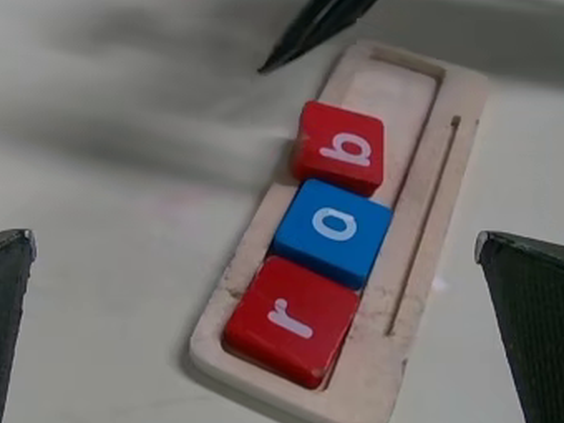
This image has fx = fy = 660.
Operator: Quick one: in the image, is the small blue square tile down or up from the light-wood tray at column 427, row 100?
Robot: down
Operator: which direction does the light-wood tray at column 427, row 100 need to be dragged to reach the small blue square tile, right or left?
Robot: left
Operator: Does the small blue square tile have a width above 5 centimeters? Answer yes or no.
Robot: no
